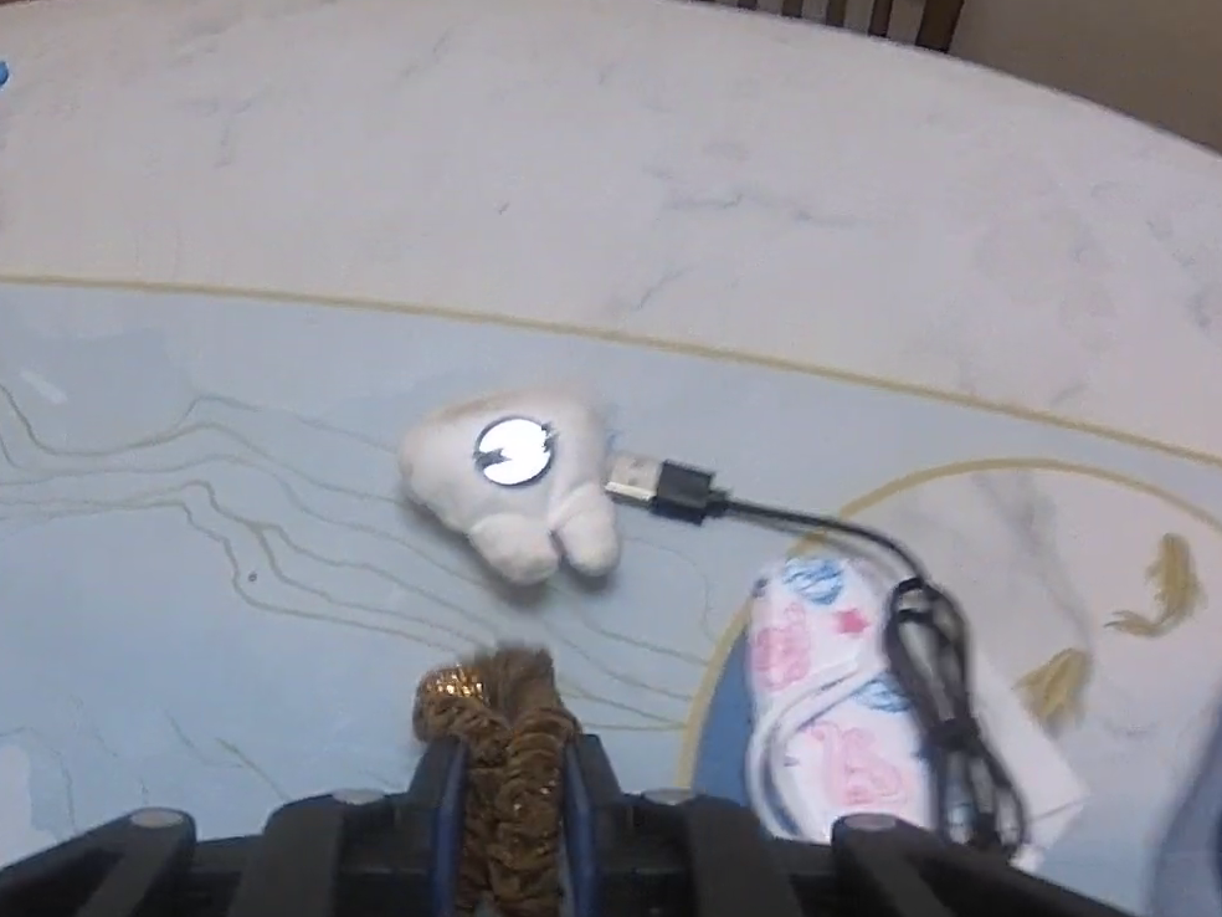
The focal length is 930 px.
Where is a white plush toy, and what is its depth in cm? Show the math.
Pixel: (511, 496)
Edge pixels: (408, 499), (603, 481)
Span in the image = √((603 - 408)² + (499 - 481)²) = 196 px
Physical span ≈ 4.8 cm
Distance = focal length × physical span / span in the image = 930 × 4.8 / 196 = 22.8 cm
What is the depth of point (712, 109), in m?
0.373
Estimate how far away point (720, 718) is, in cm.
20.4
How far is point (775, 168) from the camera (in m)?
0.345
